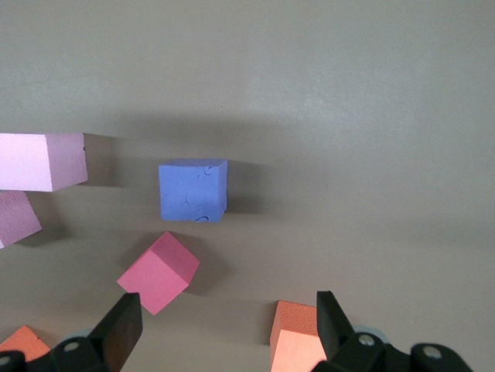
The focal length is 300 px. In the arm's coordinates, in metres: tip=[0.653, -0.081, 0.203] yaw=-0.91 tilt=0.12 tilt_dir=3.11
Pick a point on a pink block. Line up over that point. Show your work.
Pink block: at (162, 273)
Spot straight below the gripper: (251, 201)
Gap right in the picture ≈ -0.096 m
Gap up in the picture ≈ -0.068 m
Picture right, in the arm's axes = (cos(yaw), sin(yaw)) = (cos(-0.91), sin(-0.91)) = (0.614, -0.790)
Picture up, in the arm's axes = (-sin(yaw), cos(yaw)) = (0.790, 0.614)
Move = gap right × picture right + gap up × picture up = -0.096 × (0.614, -0.790) + (-0.068) × (0.790, 0.614) = (-0.113, 0.034) m
Target = tip + move = (0.653, -0.081) + (-0.113, 0.034) = (0.540, -0.047) m
Distance to move = √((-0.113)² + 0.034²) = 0.118 m
Lined up already (within 0.02 m)? 0.118 ≥ 0.02, so no
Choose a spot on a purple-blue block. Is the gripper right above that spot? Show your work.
Purple-blue block: at (193, 184)
Spot straight below the gripper: (251, 201)
Gap right in the picture ≈ -0.055 m
Gap up in the picture ≈ 0.033 m
Picture right, in the arm's axes = (cos(yaw), sin(yaw)) = (cos(-0.91), sin(-0.91)) = (0.614, -0.790)
Picture up, in the arm's axes = (-sin(yaw), cos(yaw)) = (0.790, 0.614)
Move = gap right × picture right + gap up × picture up = -0.055 × (0.614, -0.790) + 0.033 × (0.790, 0.614) = (-0.008, 0.064) m
Target = tip + move = (0.653, -0.081) + (-0.008, 0.064) = (0.645, -0.017) m
Distance to move = √((-0.008)² + 0.064²) = 0.064 m
Lined up (within 0.02 m)? 0.064 ≥ 0.02, so no
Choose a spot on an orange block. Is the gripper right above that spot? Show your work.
Orange block: at (296, 346)
Spot straight below the gripper: (251, 201)
Gap right in the picture ≈ 0.054 m
Gap up in the picture ≈ -0.157 m
Picture right, in the arm's axes = (cos(yaw), sin(yaw)) = (cos(-0.91), sin(-0.91)) = (0.614, -0.790)
Picture up, in the arm's axes = (-sin(yaw), cos(yaw)) = (0.790, 0.614)
Move = gap right × picture right + gap up × picture up = 0.054 × (0.614, -0.790) + (-0.157) × (0.790, 0.614) = (-0.091, -0.139) m
Target = tip + move = (0.653, -0.081) + (-0.091, -0.139) = (0.562, -0.220) m
Distance to move = √((-0.091)² + (-0.139)²) = 0.166 m
Lined up (within 0.02 m)? 0.166 ≥ 0.02, so no
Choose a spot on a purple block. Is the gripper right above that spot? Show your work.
Purple block: at (19, 222)
Spot straight below the gripper: (251, 201)
Gap right in the picture ≈ -0.280 m
Gap up in the picture ≈ -0.022 m
Picture right, in the arm's axes = (cos(yaw), sin(yaw)) = (cos(-0.91), sin(-0.91)) = (0.614, -0.790)
Picture up, in the arm's axes = (-sin(yaw), cos(yaw)) = (0.790, 0.614)
Move = gap right × picture right + gap up × picture up = -0.280 × (0.614, -0.790) + (-0.022) × (0.790, 0.614) = (-0.189, 0.208) m
Target = tip + move = (0.653, -0.081) + (-0.189, 0.208) = (0.464, 0.127) m
Distance to move = √((-0.189)² + 0.208²) = 0.281 m
Lined up (within 0.02 m)? 0.281 ≥ 0.02, so no
